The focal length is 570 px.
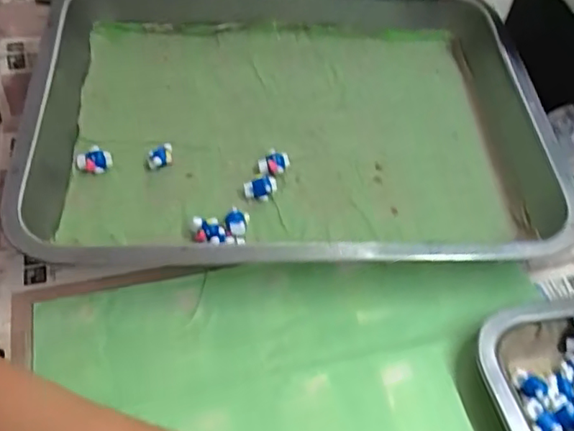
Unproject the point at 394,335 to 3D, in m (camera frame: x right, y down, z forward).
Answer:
(0.063, 0.070, 0.337)

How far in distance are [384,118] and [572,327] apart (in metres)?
0.201

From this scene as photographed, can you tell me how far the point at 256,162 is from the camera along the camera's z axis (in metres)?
0.408

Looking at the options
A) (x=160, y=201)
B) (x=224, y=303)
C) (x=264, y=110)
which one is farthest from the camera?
(x=264, y=110)

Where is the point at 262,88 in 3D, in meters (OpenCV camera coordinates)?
(-0.019, -0.102, 0.461)

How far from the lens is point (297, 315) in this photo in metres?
0.341

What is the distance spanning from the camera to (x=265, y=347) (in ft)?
1.072

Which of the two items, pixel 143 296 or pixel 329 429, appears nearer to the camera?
pixel 329 429

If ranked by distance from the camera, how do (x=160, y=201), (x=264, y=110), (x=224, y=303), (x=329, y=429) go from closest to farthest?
(x=329, y=429), (x=224, y=303), (x=160, y=201), (x=264, y=110)

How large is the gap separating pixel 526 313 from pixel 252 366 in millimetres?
159

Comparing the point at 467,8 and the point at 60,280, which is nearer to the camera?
the point at 60,280

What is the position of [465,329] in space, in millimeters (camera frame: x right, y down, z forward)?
(106, 68, 343)

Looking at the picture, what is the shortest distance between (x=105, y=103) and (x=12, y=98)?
0.322 ft

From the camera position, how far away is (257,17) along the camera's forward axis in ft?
1.625

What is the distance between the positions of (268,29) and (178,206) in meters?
0.189

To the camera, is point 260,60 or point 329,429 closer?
point 329,429

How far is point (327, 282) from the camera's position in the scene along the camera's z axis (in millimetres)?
358

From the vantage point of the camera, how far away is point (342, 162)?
41.7 centimetres

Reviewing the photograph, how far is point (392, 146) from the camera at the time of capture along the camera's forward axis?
1.416 ft

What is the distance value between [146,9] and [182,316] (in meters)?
0.283

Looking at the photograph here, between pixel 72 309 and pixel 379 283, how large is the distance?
185 millimetres

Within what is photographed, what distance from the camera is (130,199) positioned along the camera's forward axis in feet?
1.290

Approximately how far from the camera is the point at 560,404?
0.306m
